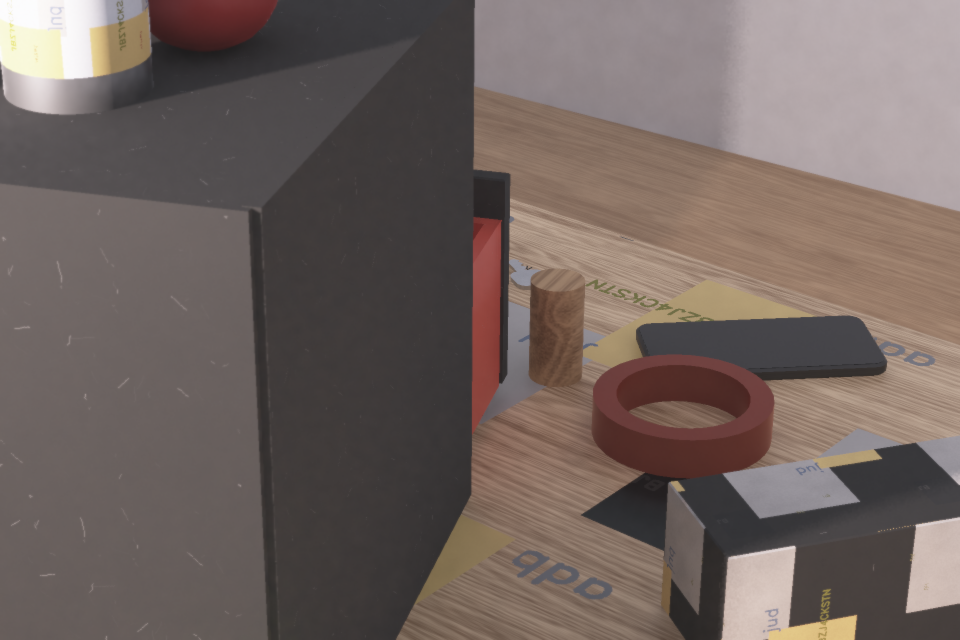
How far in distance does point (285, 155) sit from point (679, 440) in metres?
0.408

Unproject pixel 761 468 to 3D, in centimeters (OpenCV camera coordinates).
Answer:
(13.7, 7.2, 99.1)

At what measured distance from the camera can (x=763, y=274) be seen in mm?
3628

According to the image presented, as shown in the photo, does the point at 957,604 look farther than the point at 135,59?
Yes

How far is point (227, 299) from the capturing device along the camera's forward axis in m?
0.739

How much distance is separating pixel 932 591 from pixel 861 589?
1.53 inches

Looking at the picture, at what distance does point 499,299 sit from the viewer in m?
1.176

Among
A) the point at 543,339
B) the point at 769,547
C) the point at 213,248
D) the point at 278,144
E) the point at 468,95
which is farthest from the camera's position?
the point at 543,339

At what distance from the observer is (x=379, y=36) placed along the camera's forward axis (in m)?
0.899

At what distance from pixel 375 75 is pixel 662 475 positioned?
1.186 ft

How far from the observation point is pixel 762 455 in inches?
45.01

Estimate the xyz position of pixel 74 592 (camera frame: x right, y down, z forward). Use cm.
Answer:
(-16.2, 10.9, 81.7)

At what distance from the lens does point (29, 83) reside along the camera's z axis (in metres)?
0.806

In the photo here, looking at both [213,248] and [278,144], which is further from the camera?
[278,144]

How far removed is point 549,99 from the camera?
172.98 inches

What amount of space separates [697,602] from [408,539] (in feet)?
0.464

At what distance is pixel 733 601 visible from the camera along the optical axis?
0.930 meters
